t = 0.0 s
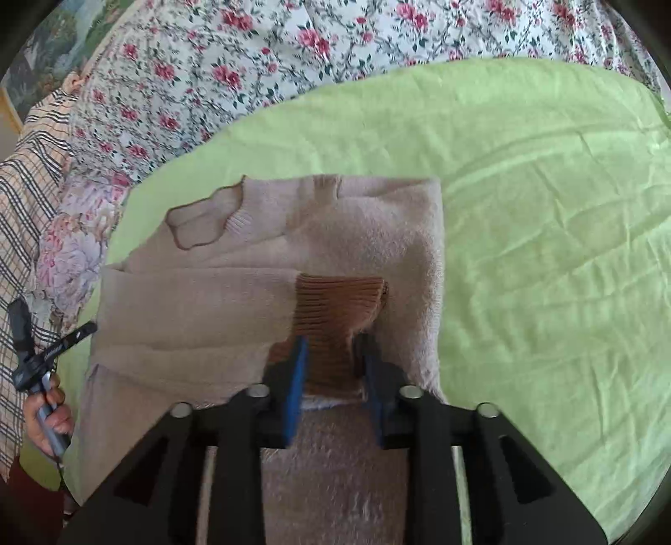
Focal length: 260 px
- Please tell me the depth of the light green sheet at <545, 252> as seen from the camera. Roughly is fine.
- 5 inches
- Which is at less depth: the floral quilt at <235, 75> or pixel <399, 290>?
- pixel <399, 290>
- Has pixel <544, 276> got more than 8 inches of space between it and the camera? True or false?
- false
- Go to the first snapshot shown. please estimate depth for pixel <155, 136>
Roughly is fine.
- 14 inches
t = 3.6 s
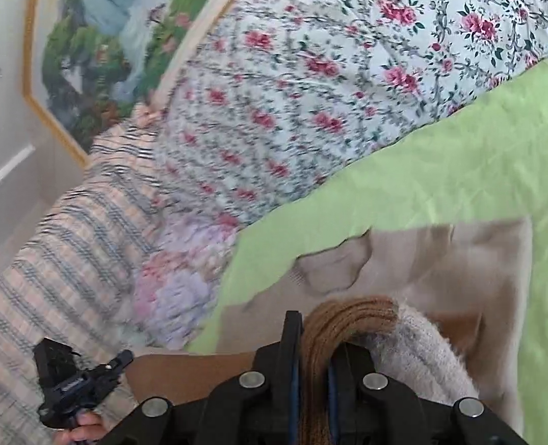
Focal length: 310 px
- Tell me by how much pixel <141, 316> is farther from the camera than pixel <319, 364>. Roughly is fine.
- 25 inches
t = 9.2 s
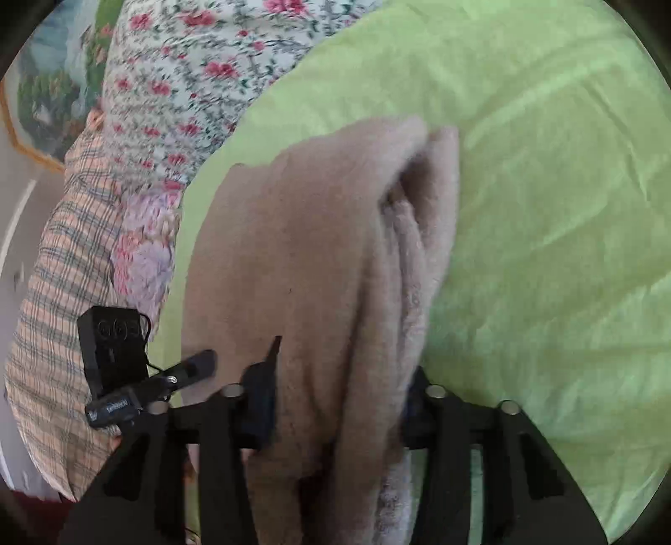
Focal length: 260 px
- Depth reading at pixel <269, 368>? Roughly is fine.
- 4 inches
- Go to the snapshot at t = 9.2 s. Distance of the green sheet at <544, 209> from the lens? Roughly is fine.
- 3 inches
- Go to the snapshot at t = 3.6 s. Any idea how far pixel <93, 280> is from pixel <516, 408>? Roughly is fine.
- 34 inches
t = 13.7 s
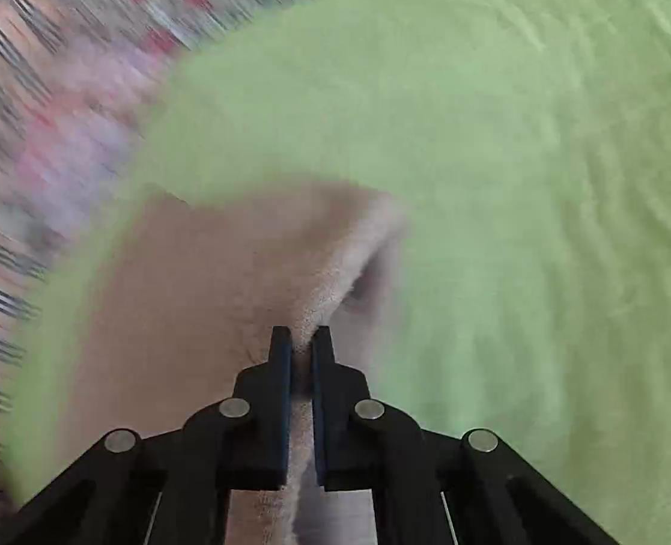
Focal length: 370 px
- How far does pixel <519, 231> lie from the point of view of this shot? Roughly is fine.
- 7 inches
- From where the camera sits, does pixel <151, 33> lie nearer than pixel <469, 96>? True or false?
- false
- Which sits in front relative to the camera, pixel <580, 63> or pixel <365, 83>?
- pixel <580, 63>
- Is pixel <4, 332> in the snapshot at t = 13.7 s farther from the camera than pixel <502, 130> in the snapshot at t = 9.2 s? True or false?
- true
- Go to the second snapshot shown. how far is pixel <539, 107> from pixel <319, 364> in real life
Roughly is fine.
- 15 inches
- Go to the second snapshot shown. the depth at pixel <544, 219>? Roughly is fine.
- 8 inches
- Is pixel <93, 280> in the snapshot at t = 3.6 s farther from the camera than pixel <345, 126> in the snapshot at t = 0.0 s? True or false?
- true
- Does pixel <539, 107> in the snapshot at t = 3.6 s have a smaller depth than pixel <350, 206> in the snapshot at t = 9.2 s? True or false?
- false
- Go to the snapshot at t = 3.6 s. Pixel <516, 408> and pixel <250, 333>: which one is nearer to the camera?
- pixel <516, 408>
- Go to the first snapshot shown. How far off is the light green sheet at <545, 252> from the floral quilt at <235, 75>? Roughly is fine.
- 17 inches
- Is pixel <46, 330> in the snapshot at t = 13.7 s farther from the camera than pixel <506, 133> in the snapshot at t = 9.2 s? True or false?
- true
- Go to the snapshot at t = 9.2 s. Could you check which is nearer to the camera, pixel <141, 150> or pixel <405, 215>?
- pixel <405, 215>
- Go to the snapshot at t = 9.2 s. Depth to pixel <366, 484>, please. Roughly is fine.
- 3 inches
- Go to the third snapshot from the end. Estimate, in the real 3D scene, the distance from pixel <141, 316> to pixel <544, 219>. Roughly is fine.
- 32 inches
